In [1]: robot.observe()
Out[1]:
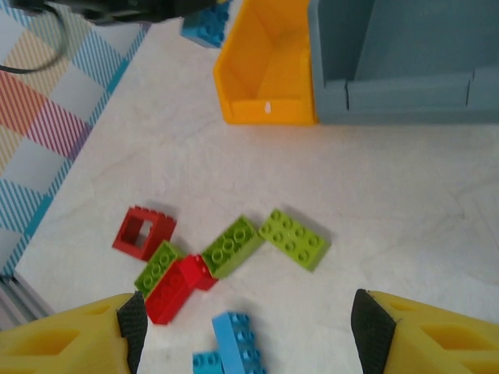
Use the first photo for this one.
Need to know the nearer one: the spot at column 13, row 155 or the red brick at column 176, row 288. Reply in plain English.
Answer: Looks like the red brick at column 176, row 288.
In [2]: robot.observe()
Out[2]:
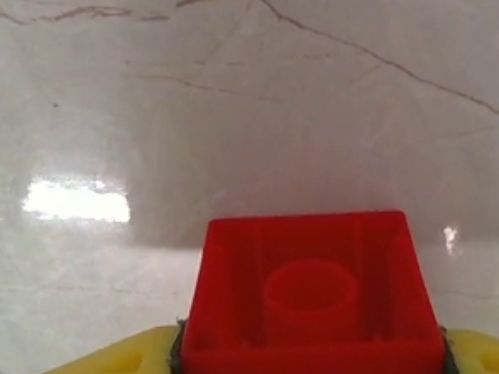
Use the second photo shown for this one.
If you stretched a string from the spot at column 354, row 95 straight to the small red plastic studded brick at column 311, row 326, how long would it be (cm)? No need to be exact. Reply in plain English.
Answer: They're about 3 centimetres apart.
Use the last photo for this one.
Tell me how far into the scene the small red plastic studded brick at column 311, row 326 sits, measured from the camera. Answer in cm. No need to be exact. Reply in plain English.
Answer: The small red plastic studded brick at column 311, row 326 sits about 9 centimetres away.
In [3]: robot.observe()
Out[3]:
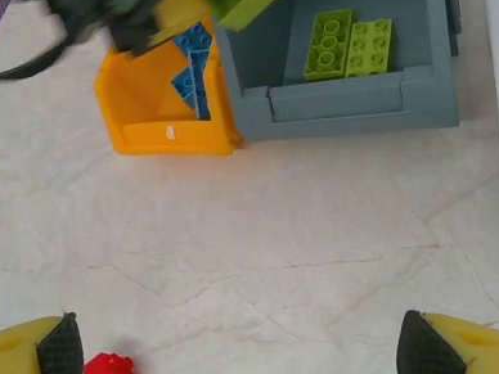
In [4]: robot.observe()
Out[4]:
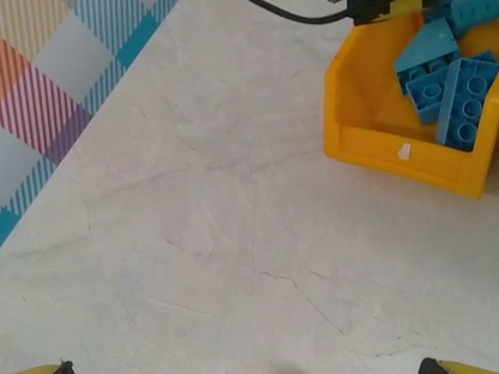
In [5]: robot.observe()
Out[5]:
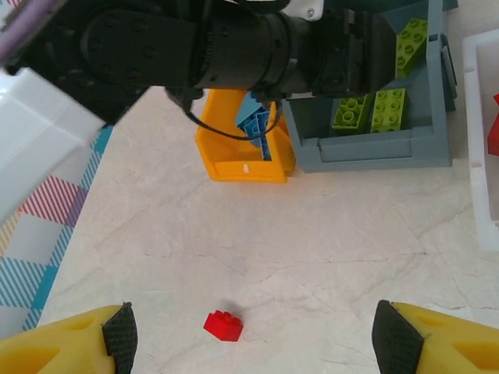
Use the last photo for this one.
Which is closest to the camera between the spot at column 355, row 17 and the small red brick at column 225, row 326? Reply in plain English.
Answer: The spot at column 355, row 17 is in front.
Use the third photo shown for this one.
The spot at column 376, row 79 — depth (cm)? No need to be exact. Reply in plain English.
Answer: Somewhere near 33 centimetres.
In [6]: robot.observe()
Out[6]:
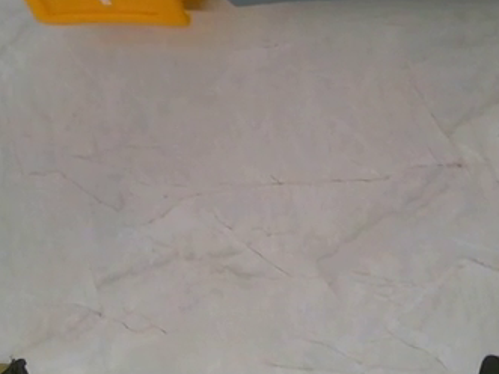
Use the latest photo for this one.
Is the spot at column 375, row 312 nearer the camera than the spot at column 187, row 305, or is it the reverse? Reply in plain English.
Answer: Looks like the spot at column 375, row 312.
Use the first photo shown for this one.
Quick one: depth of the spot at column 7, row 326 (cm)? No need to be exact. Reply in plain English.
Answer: 50 centimetres from the camera.
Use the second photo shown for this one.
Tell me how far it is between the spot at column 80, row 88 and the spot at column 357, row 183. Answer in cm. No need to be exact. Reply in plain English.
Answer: They're about 5 centimetres apart.
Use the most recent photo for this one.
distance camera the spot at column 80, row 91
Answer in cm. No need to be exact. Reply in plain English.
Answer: It's roughly 40 centimetres from the lens.
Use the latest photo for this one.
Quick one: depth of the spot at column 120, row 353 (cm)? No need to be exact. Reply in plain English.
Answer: Roughly 37 centimetres.
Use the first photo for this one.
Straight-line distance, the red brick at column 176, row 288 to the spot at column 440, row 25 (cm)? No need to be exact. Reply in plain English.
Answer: Straight line: 39 centimetres.
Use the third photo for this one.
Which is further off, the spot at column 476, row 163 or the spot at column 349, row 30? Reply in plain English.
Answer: The spot at column 349, row 30 sits farther back.
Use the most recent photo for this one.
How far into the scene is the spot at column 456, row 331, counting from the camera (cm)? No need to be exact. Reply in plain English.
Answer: 29 centimetres or so.
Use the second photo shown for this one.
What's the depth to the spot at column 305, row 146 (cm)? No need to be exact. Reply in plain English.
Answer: 10 centimetres.
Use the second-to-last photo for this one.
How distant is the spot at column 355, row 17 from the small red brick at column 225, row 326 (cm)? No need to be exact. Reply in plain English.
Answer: Estimated: 33 centimetres.
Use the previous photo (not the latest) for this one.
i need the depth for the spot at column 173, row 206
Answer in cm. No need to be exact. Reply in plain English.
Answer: Around 57 centimetres.
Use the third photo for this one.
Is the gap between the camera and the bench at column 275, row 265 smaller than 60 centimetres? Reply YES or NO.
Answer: YES
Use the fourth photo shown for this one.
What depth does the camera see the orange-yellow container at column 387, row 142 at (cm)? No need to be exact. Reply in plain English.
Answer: Close to 33 centimetres.
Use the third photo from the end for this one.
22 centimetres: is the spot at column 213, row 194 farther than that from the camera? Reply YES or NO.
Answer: YES
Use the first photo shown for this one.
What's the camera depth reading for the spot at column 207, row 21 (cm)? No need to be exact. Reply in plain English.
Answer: It's roughly 25 centimetres from the lens.
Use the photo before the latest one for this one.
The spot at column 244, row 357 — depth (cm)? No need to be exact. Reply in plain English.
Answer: Depth: 41 centimetres.
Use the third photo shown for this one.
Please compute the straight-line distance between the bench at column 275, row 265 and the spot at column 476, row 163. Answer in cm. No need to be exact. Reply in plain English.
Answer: Roughly 15 centimetres in a straight line.
